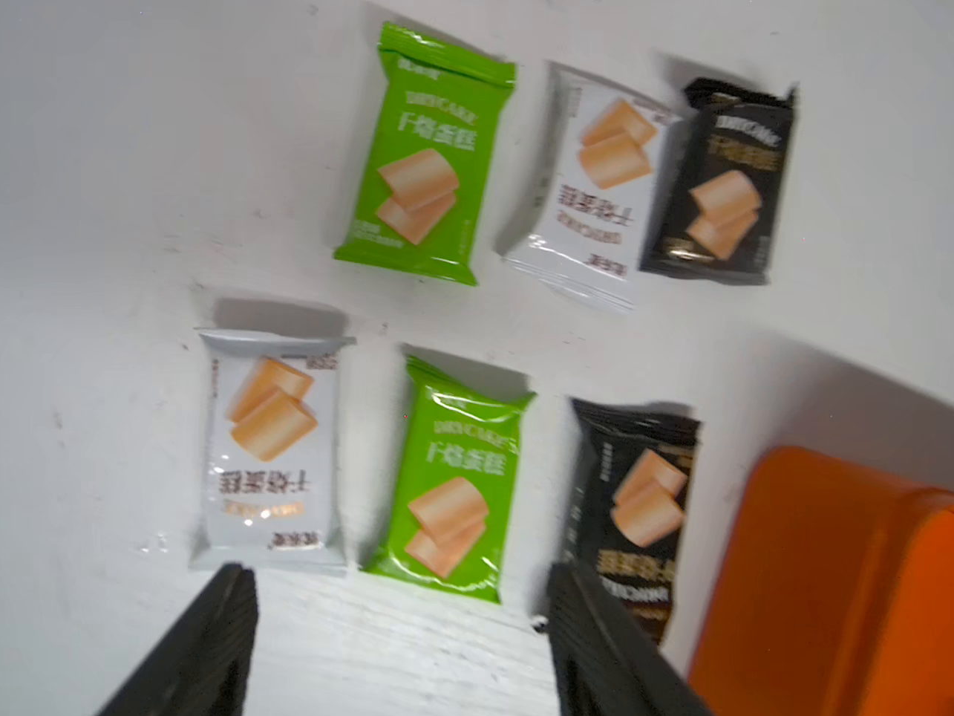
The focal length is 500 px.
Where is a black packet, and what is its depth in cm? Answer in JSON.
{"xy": [737, 140], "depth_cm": 19.5}
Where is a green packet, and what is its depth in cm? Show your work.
Position in the image: (430, 155)
Endpoints: (405, 271), (450, 45)
Span in pixels = √((450 - 405)² + (271 - 45)²) = 230 px
Real span ≈ 8.1 cm
Depth = focal length · real span / span in pixels = 500 · 8.1 / 230 = 17.6 cm
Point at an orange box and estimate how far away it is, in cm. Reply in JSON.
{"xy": [911, 622], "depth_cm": 21.5}
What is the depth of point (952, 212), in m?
0.226
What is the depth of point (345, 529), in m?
0.190
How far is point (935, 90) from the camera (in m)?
0.227
